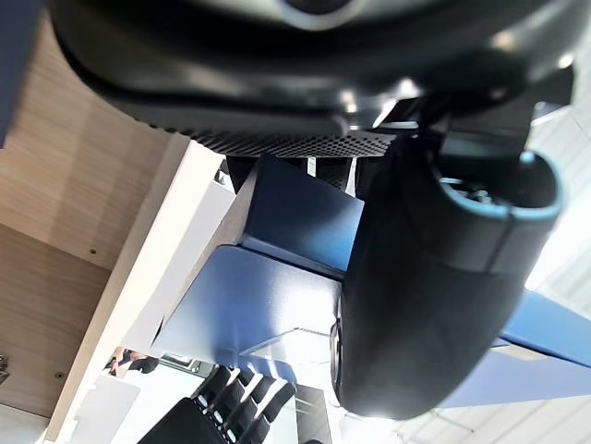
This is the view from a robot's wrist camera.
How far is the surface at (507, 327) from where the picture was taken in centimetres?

approx. 12.2 centimeters

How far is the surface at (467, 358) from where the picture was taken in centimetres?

approx. 6.0 centimeters

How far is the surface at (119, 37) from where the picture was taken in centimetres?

approx. 4.3 centimeters

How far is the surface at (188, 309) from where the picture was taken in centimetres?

approx. 11.5 centimeters

